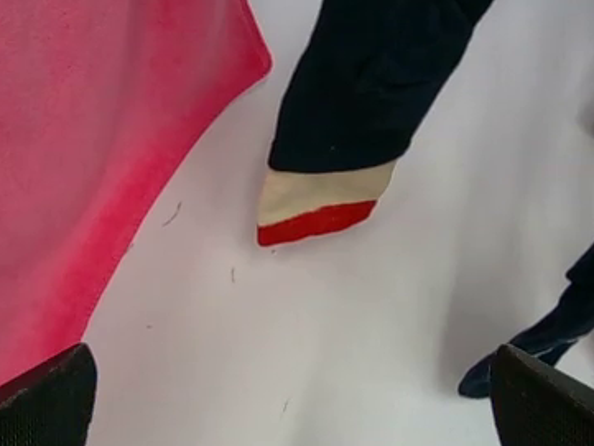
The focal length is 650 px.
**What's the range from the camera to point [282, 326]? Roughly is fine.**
Point [282, 326] sits 36 cm from the camera.

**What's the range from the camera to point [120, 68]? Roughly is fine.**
Point [120, 68] sits 32 cm from the camera.

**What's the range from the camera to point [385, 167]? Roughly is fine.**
Point [385, 167] sits 32 cm from the camera.

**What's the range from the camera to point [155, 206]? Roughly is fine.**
Point [155, 206] sits 39 cm from the camera.

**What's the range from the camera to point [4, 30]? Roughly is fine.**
Point [4, 30] sits 23 cm from the camera.

